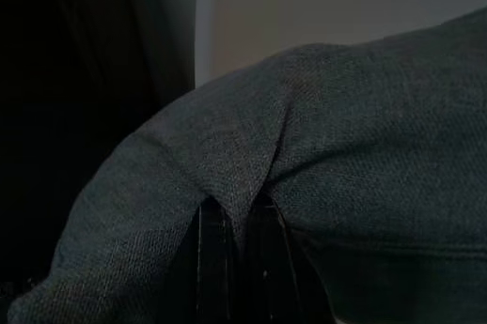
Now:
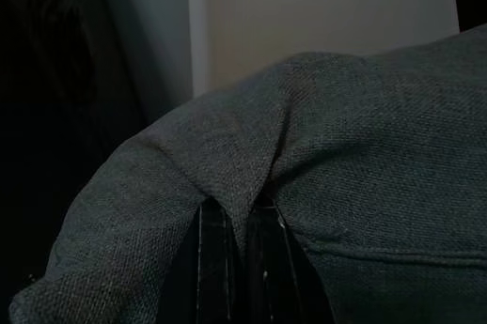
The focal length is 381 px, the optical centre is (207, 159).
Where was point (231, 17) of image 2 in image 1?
out of view
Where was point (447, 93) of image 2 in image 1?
on the gripper
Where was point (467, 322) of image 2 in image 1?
on the gripper
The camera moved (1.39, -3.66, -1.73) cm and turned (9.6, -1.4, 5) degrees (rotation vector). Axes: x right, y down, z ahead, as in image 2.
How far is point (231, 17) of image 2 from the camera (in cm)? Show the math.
Match in image 1: out of view, so can't triangulate
Estimated depth ≈ 36.0 cm
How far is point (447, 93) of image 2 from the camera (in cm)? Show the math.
Match in image 1: it moves with the camera, so can't triangulate
Estimated depth ≈ 10.6 cm
